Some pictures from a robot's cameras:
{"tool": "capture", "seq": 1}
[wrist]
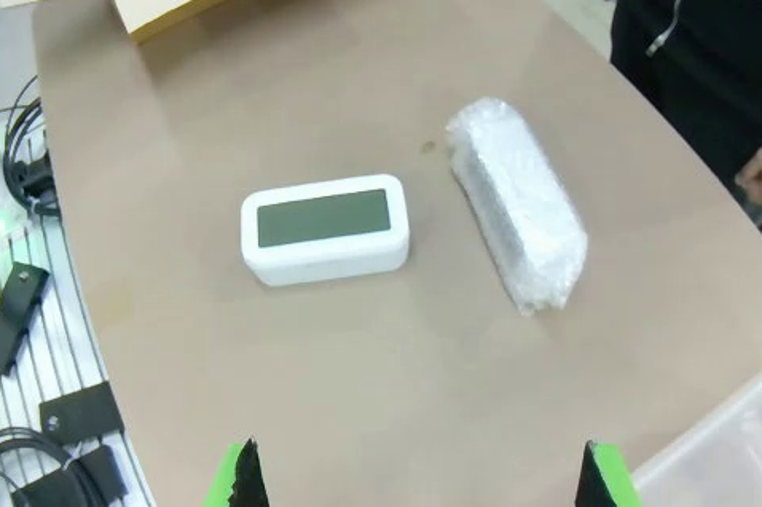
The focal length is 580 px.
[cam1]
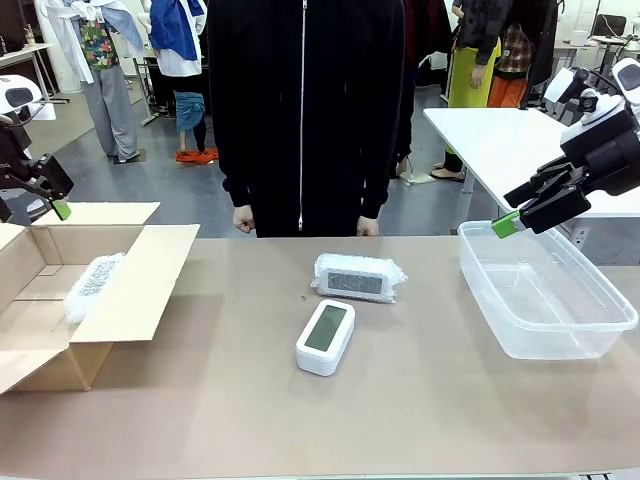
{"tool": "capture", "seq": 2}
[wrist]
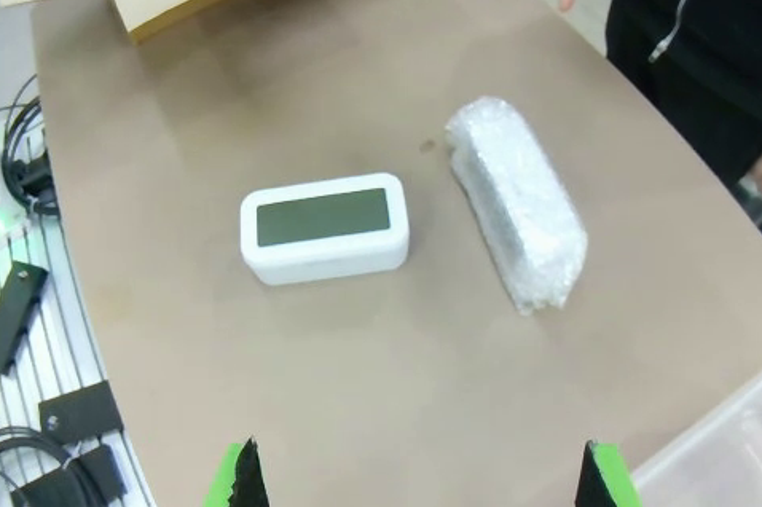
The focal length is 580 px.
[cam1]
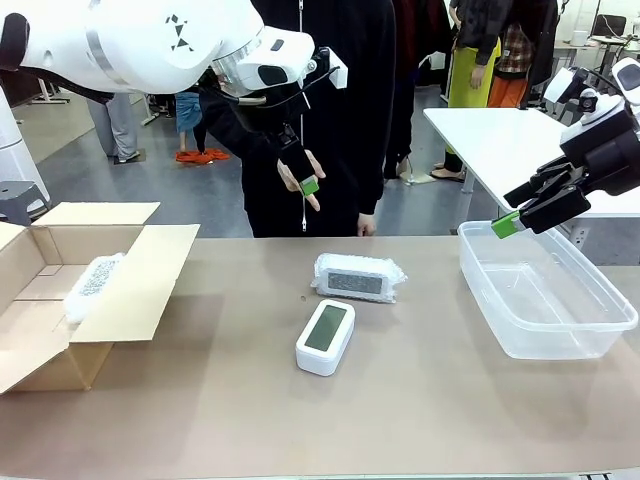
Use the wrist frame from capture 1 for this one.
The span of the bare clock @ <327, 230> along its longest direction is 0.123 meters.
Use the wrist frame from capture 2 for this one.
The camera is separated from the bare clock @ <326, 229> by 0.418 meters.
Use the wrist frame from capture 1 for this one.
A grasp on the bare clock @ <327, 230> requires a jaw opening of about 0.073 meters.
